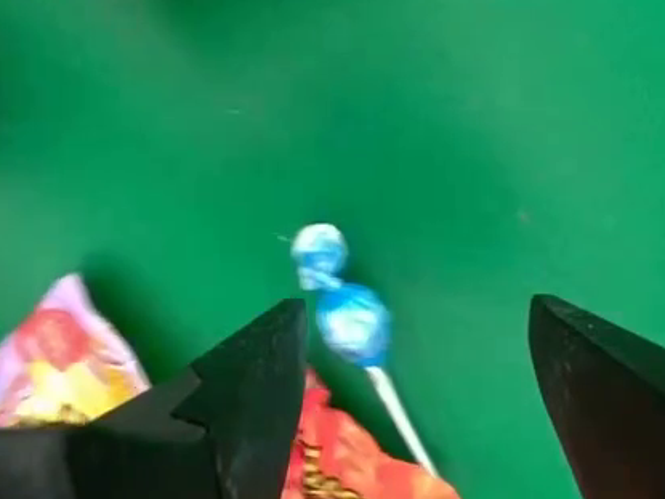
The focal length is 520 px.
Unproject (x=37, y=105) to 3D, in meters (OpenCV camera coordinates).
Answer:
(-0.080, -0.039, 0.145)

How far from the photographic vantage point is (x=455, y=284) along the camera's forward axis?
156 mm

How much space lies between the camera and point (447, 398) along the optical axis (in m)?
0.166

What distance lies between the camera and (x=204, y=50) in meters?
0.140

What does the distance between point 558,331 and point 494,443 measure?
0.099 metres

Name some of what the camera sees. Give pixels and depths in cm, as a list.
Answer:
- blue lollipop (348, 324): 14.5 cm
- orange wrapper (351, 474): 15.3 cm

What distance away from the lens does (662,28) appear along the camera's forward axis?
135mm

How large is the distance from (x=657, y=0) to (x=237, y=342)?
0.463 ft

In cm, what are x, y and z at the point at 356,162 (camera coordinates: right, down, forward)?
(0.7, -2.5, 14.7)

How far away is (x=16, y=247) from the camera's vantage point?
15.6 cm

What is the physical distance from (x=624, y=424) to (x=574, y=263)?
9.2 cm

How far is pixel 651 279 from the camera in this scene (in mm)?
154

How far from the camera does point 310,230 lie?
15.0 cm

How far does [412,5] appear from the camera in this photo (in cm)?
13.5

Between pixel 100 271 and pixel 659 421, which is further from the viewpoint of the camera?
pixel 100 271

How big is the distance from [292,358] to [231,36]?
0.093 m

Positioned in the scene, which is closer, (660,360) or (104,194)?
(660,360)

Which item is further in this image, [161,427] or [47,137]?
[47,137]
